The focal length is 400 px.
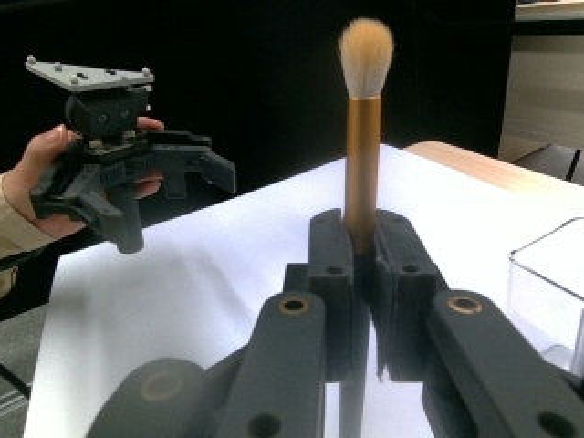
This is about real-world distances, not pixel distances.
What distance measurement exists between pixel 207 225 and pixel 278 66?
0.836 metres

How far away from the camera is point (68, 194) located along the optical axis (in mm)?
272

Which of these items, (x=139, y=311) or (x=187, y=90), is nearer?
(x=139, y=311)

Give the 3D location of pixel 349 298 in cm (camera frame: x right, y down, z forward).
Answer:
(1.1, 1.6, 7.8)

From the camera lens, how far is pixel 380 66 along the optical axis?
3.33 inches

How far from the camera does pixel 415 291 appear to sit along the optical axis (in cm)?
7.4

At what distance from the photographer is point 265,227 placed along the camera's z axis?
0.485m

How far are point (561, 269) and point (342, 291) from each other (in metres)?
0.197

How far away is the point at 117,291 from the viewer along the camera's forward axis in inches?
17.12

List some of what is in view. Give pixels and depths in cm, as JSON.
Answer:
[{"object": "upright brush", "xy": [362, 137], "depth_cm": 9.0}]

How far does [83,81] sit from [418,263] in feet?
0.972

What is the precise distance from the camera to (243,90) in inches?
46.59

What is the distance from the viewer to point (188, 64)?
1.087 m

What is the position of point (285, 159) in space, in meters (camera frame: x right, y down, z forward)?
(-0.018, -0.199, 1.334)

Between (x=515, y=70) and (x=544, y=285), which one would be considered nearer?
(x=544, y=285)

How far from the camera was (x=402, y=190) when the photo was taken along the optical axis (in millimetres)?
490

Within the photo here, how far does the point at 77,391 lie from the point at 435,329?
1.112 feet

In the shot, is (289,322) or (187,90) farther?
(187,90)
